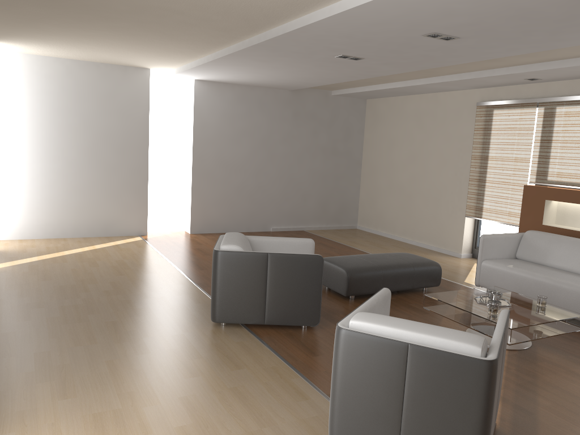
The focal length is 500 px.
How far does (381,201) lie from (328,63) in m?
3.97

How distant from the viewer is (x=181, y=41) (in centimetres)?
547

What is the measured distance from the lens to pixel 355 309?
2745 millimetres

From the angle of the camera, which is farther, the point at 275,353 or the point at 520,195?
the point at 520,195

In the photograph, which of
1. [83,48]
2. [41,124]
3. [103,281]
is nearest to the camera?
[103,281]

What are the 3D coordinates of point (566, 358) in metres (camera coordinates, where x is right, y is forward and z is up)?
(2.16, 3.93, -1.11)

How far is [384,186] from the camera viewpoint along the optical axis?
9.20m

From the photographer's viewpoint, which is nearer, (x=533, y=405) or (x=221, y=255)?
(x=533, y=405)

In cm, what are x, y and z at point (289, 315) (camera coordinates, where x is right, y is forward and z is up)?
(0, 416, -81)

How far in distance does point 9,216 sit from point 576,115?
24.8 feet

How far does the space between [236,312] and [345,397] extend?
1822mm

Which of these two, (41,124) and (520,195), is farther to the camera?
(41,124)

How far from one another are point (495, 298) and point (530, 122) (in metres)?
3.24

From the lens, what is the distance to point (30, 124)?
7039mm

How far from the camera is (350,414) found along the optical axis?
8.07 feet

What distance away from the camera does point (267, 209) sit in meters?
8.98

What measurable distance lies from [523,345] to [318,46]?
10.8 ft

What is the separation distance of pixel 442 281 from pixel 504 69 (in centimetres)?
263

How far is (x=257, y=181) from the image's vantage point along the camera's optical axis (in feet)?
28.9

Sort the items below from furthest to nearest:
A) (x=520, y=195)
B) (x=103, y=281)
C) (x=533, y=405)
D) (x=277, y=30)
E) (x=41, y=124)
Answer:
(x=41, y=124), (x=520, y=195), (x=103, y=281), (x=277, y=30), (x=533, y=405)

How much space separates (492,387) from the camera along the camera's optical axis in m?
2.17

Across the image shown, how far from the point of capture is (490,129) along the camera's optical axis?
279 inches

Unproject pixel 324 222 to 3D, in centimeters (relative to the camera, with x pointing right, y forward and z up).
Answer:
(65, 959, -10)
